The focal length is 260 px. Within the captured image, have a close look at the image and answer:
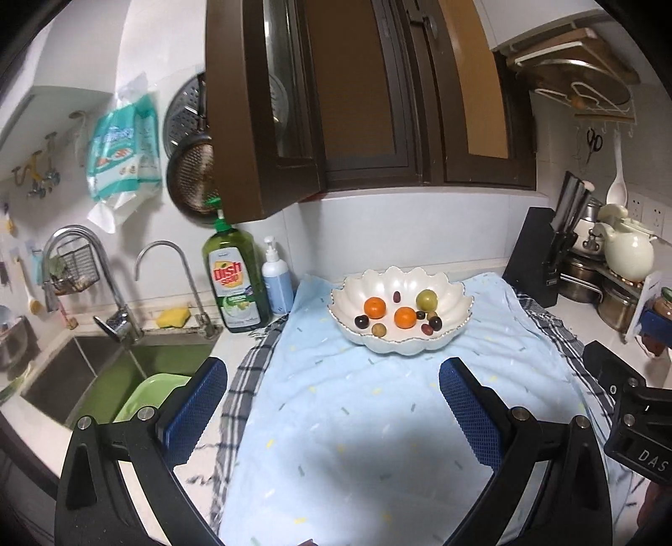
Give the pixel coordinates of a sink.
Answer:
(84, 373)

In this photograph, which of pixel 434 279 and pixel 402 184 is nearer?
pixel 434 279

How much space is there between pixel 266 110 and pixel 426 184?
1.570 feet

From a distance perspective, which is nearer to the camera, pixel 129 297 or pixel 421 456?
pixel 421 456

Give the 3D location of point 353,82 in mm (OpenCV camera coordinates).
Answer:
(57, -559, 551)

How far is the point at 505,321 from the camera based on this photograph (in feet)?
1.522

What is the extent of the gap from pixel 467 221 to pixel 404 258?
196mm

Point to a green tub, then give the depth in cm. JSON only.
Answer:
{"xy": [147, 397], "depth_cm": 54.2}

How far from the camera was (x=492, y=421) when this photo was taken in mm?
63

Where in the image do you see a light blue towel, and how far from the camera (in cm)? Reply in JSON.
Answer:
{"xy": [357, 420], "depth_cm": 32.3}

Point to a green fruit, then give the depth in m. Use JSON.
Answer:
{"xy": [426, 299], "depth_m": 0.512}

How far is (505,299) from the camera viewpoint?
1.716 feet

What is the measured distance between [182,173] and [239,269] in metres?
0.258

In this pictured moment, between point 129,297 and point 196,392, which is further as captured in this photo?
point 129,297

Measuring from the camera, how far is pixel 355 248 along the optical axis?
60.3 cm

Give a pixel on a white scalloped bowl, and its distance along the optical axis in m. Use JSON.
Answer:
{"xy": [457, 304], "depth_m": 0.479}

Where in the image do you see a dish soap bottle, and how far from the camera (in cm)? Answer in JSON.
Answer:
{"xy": [237, 279], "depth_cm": 49.8}

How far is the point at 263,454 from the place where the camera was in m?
0.276

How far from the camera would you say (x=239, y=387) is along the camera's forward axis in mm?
396

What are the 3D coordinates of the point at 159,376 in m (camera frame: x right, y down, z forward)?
(-0.496, 0.262, 0.584)

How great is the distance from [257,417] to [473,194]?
0.663 meters

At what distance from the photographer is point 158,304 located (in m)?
0.640

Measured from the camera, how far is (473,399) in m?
0.076
